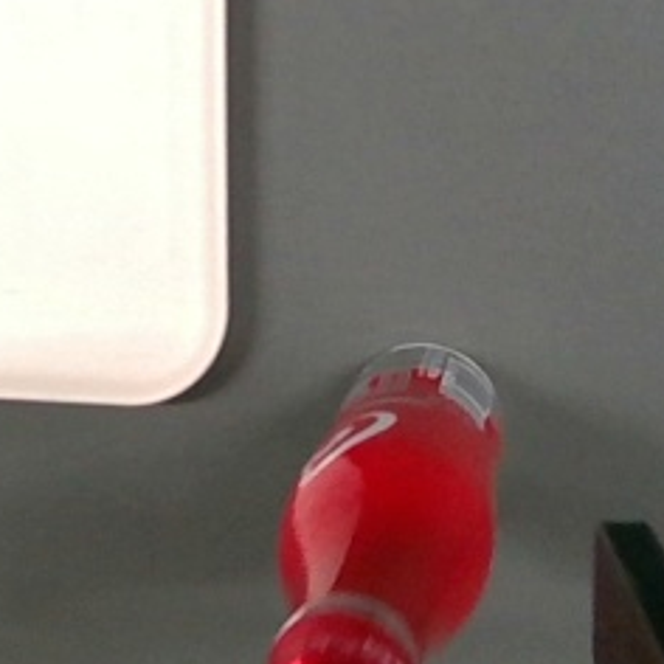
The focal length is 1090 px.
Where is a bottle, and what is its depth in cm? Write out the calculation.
Pixel: (389, 510)
Edge pixels: (280, 555), (484, 582)
Apparent size = √((484 − 280)² + (582 − 555)²) = 206 px
True size ≈ 4.7 cm
Distance = focal length × true size ÷ apparent size = 1090 × 4.7 ÷ 206 = 24.9 cm
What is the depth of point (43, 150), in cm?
37.8
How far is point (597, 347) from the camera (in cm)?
35.4
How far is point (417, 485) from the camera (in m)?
0.25
